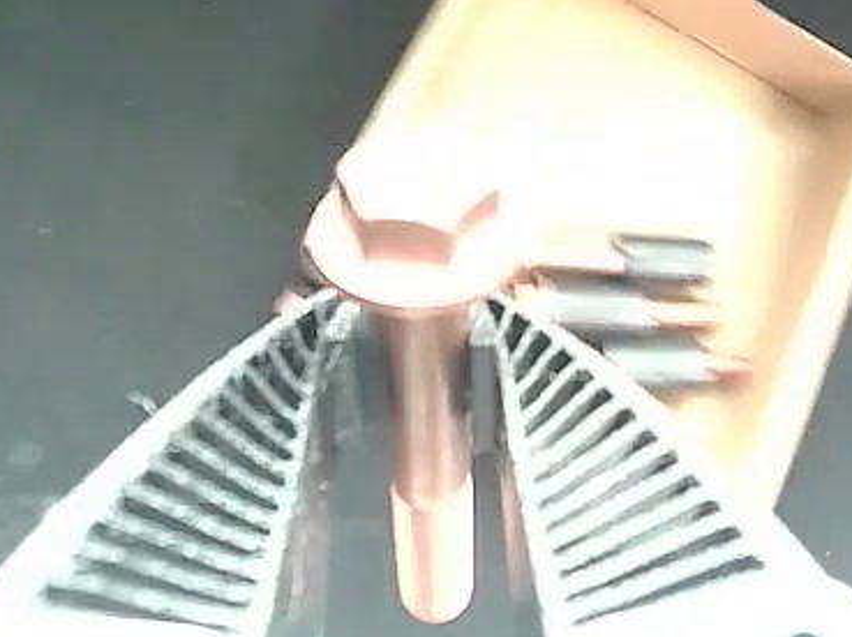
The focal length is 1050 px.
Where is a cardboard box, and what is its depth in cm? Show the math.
Location: (656, 102)
Edge pixels: (412, 41), (845, 306)
Size in the image = √((845 - 412)² + (306 - 41)²) = 508 px
Physical size ≈ 17.0 cm
Depth = focal length · physical size / size in the image = 1050 · 17.0 / 508 = 35.1 cm
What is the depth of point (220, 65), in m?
0.351
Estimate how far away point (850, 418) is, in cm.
37.2
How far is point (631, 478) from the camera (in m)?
0.095
